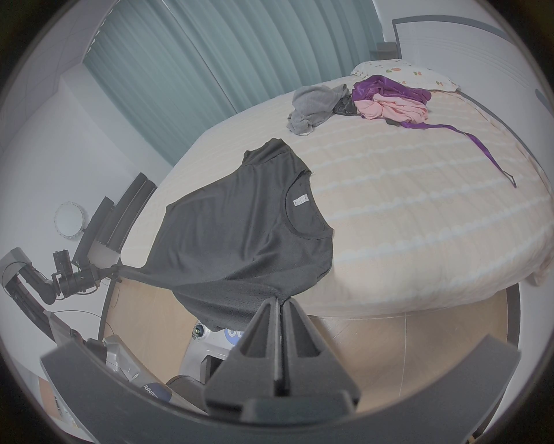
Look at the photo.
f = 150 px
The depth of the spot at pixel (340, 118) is 44.4 cm.
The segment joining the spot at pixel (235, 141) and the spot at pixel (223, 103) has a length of 121.7 cm.
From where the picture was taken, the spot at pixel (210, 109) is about 142.9 cm away.
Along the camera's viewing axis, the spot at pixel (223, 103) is 136.6 cm out.
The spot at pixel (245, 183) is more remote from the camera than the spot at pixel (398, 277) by 24.5 cm.
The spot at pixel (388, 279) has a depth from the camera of 17.3 cm.
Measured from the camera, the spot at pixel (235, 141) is 69.0 cm away.
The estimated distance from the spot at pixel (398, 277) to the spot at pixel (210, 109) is 212.1 cm.
